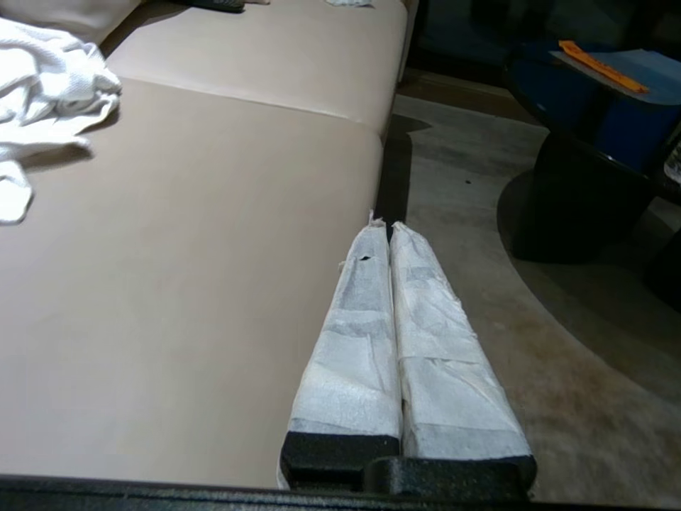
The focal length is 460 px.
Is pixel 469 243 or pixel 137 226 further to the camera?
pixel 469 243

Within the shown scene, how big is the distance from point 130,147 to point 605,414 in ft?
3.158

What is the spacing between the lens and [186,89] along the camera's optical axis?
0.722 metres

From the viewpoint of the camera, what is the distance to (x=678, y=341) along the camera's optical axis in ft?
3.561

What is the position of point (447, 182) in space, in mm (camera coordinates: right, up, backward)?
(341, 233, -1468)

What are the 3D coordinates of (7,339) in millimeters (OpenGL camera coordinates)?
(-252, -64, -345)

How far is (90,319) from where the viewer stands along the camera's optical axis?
368mm

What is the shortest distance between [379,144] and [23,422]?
1.871 ft

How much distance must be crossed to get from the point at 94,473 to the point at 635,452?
93.3 centimetres

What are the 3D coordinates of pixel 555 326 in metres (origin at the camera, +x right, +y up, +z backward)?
(0.499, -0.165, -1.061)

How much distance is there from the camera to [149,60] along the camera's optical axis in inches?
31.36

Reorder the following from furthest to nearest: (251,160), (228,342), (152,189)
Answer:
(251,160), (152,189), (228,342)

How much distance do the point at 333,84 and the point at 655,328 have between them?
3.149ft

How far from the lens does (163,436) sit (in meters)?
0.310

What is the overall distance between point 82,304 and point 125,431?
0.124 meters

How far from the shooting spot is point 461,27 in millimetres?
2013

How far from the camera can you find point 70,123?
1.852 feet

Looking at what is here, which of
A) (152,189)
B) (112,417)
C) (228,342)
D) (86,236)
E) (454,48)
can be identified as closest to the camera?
(112,417)

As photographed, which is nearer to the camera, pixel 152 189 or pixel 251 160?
pixel 152 189

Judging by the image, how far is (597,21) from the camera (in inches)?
75.99

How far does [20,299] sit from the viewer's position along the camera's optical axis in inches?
14.68

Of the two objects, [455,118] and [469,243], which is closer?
[469,243]

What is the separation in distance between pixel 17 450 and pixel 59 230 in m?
0.216
